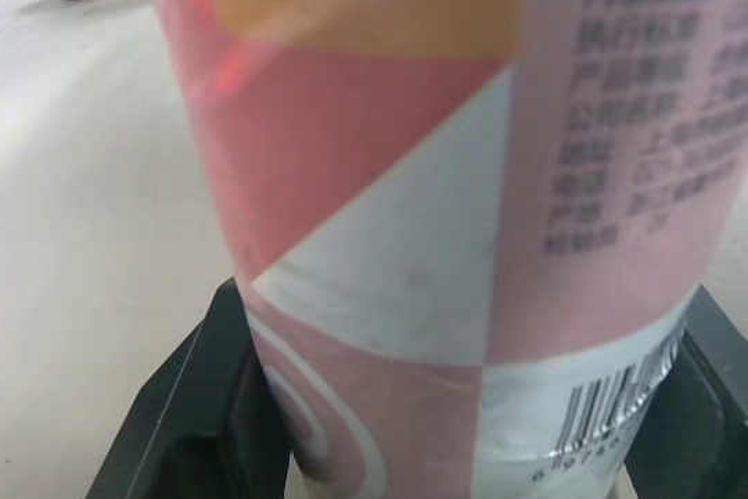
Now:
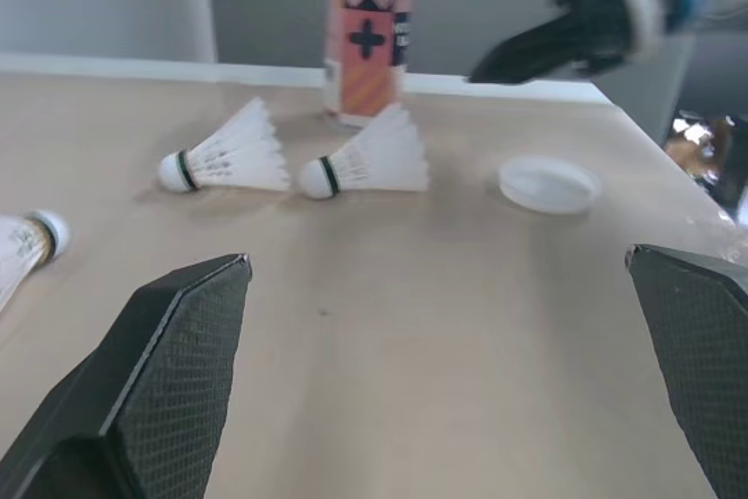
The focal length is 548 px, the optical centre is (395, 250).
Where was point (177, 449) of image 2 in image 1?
on the gripper
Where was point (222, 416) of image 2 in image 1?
on the gripper
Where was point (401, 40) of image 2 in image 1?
out of view
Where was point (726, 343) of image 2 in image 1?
on the gripper
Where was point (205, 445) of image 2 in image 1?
on the gripper
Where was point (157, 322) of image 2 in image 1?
on the gripper
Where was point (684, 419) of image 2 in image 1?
on the gripper
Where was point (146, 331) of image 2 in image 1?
on the gripper
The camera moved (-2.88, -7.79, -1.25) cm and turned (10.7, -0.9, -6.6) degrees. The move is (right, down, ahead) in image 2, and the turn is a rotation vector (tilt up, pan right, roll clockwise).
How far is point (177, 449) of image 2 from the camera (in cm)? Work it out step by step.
Same point in image 1: it moves with the camera, so can't triangulate
Estimated depth ≈ 6.7 cm
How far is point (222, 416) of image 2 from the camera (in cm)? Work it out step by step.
Same point in image 1: it moves with the camera, so can't triangulate
Estimated depth ≈ 8.3 cm
